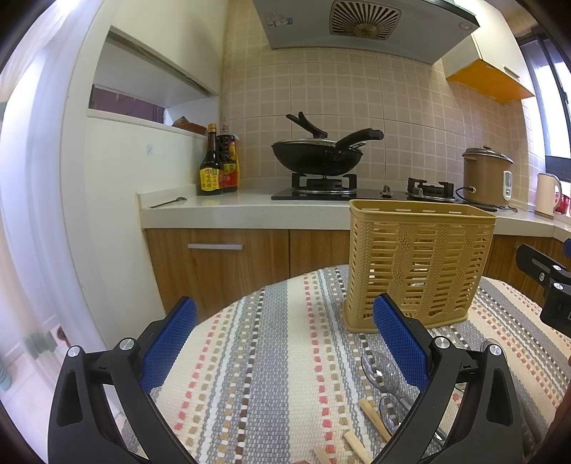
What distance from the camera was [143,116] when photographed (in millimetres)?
976

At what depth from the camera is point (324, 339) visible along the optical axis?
0.753 feet

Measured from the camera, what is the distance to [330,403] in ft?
0.49

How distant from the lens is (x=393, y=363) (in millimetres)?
180

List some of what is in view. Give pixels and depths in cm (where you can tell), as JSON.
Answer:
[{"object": "striped woven cloth", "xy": [271, 357], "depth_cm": 20.9}, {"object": "tan slotted utensil basket", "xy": [418, 264], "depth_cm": 19.8}, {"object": "white wall", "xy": [71, 214]}]

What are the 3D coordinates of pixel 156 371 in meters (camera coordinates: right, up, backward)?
(-0.049, -0.051, -0.061)

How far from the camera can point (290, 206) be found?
0.45 meters

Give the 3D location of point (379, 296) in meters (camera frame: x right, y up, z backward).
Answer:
(0.048, -0.031, -0.101)

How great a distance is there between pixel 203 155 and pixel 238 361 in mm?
861

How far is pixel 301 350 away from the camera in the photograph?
217 millimetres

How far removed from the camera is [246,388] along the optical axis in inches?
6.60

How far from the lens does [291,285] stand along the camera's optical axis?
0.35 meters

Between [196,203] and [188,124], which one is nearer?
[196,203]

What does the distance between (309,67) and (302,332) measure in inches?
44.09

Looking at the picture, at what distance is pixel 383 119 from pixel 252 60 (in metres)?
0.73

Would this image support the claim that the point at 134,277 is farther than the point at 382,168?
No

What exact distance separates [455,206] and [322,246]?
0.952 ft

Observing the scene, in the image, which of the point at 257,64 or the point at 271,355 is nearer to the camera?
the point at 271,355
